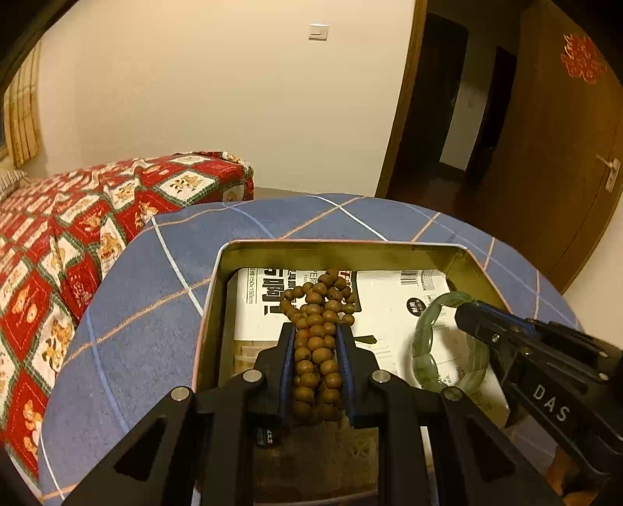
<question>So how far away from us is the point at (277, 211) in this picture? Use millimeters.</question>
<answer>251</answer>
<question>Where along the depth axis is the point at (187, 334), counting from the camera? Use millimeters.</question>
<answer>142</answer>
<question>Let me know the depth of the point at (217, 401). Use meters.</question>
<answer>0.066</answer>
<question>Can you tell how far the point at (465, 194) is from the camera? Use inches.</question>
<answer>91.1</answer>
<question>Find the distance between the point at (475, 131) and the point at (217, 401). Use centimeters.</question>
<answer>343.9</answer>
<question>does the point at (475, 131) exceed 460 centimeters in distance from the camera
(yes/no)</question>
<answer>no</answer>
